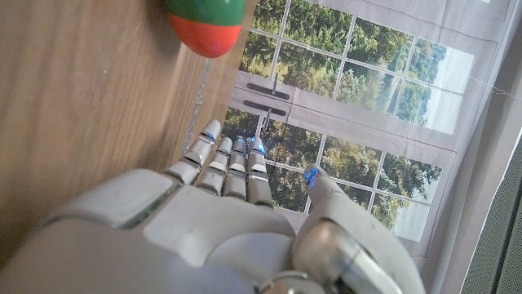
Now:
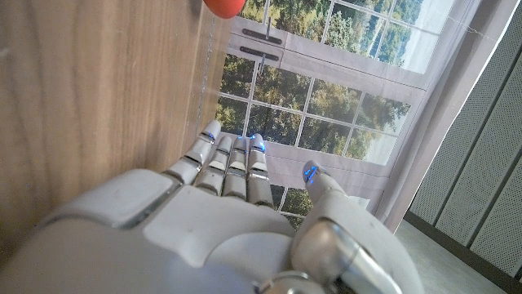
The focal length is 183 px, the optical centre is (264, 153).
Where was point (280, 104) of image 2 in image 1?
[286, 162]
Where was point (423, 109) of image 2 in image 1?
[457, 173]
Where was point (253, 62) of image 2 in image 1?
[257, 116]
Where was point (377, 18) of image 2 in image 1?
[392, 76]
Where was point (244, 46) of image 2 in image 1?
[248, 100]
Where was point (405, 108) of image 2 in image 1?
[435, 171]
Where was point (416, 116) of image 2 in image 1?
[449, 181]
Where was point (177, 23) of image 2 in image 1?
[108, 52]
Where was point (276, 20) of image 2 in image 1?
[283, 75]
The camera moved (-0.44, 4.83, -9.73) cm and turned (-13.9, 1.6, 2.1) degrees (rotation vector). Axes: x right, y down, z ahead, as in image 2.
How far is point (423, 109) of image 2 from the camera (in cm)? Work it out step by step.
Same point in image 1: (457, 173)
Lens distortion: small
Corrected for the turn = (457, 173) rotated by (13.9, -1.6, -2.1) degrees = (448, 122)
Disparity in x = 448 - 423 = 25 px
Pixels from centre = 448 - 264 = 184 px
Depth = (focal length * move right - pixels from centre * move ahead) / disparity = (183 * (-0.44) - 184 * (-9.73)) / 25 = (-80.52 - (-1790.32)) / 25 = 1709.8 / 25 = 68.4 cm
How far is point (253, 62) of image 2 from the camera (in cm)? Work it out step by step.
Same point in image 1: (257, 116)
Lens distortion: small, but non-square pixels can throw off triangulation
Estimated depth ≈ 58.2 cm
